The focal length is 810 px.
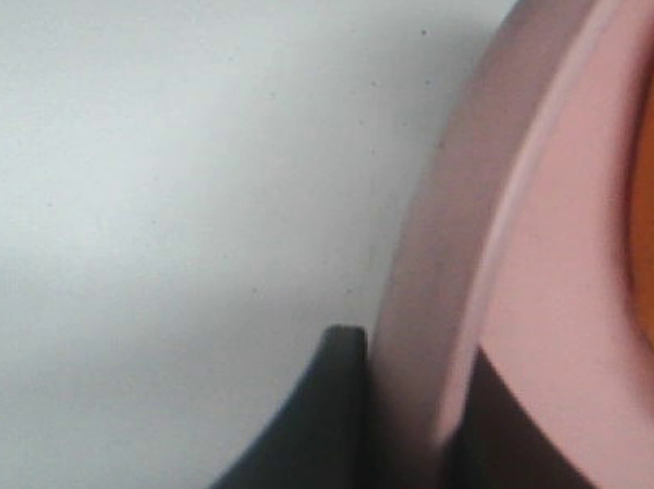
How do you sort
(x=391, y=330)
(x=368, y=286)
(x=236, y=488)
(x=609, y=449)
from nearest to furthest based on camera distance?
1. (x=236, y=488)
2. (x=391, y=330)
3. (x=609, y=449)
4. (x=368, y=286)

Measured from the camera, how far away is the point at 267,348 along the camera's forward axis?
22.4cm

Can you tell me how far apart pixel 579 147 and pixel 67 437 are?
135 millimetres

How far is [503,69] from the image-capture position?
0.335 ft

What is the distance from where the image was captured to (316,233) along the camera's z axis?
226 millimetres

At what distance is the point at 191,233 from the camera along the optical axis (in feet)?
0.676

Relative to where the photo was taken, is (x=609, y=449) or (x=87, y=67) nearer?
(x=609, y=449)

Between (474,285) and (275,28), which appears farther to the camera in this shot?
(275,28)

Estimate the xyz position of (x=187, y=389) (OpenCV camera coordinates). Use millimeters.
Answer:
(-35, 36, 213)

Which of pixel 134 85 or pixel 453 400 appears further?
pixel 134 85

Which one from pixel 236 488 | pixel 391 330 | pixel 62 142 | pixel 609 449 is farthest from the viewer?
pixel 62 142

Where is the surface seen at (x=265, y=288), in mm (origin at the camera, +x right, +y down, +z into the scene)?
(-16, 12, 220)

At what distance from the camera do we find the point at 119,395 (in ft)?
0.668

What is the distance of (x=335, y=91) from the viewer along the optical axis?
0.222m

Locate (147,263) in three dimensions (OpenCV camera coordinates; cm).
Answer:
(-4.3, 0.4, 20.1)

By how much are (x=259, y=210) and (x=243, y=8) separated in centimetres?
5.2

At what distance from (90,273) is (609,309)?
0.116 metres

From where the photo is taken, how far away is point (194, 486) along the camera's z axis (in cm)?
21.9

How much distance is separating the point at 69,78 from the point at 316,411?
12.1 centimetres

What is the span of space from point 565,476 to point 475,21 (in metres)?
0.188

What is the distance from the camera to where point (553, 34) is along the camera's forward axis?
95 mm

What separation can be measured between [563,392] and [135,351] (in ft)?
0.351

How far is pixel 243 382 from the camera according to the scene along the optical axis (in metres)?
0.222
